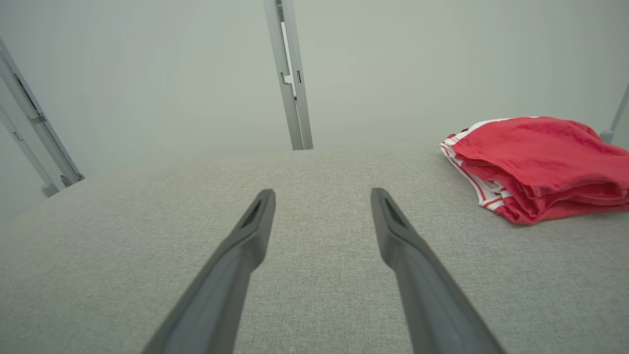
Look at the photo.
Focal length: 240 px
<question>Which is nearer to the camera, would you say: point (214, 143) or point (71, 229)?</question>
<answer>point (71, 229)</answer>
<question>what is distance of point (524, 54) to the camera
(in metres) A rough figure will do.</question>
<answer>0.64 meters</answer>
<question>farther from camera: point (552, 312) than point (129, 190)?</question>
<answer>no</answer>
<question>Could you estimate how far point (71, 74) is from the camera in metres? A rough figure will do.</question>
<answer>0.84 meters</answer>
<question>For this image, determine the depth of point (347, 168). (in metres) A rough figure will do.</question>
<answer>0.41 meters</answer>
